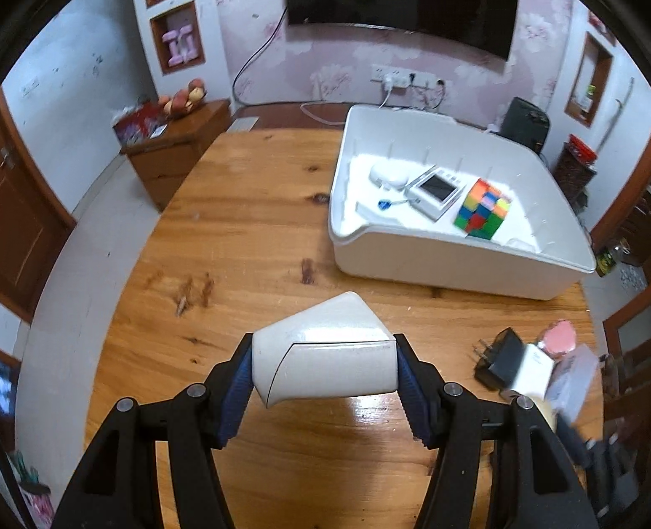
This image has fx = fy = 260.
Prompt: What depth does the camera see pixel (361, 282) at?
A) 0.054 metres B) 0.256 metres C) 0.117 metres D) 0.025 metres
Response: B

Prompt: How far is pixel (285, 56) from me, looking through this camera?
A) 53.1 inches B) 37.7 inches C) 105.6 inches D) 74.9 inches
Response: B

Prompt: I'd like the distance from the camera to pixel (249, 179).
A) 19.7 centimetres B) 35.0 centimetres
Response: B

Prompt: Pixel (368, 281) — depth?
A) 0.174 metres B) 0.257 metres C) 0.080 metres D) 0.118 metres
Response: B

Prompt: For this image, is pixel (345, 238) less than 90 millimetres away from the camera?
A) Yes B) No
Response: B

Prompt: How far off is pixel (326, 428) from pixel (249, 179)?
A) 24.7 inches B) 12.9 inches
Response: B

